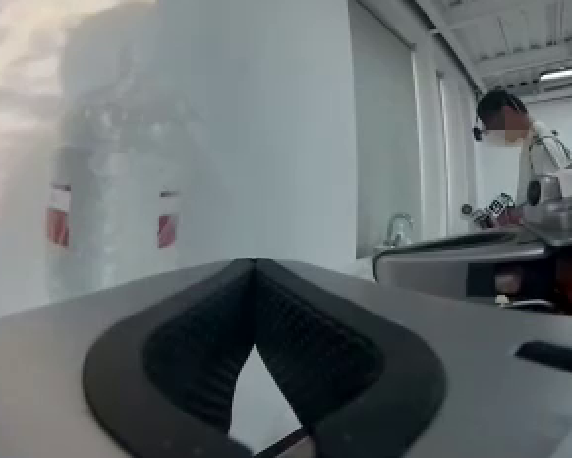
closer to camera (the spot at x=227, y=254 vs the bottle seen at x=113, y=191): the bottle seen at x=113, y=191
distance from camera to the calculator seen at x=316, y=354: not visible
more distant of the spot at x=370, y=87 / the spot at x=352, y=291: the spot at x=370, y=87
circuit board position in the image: no circuit board visible
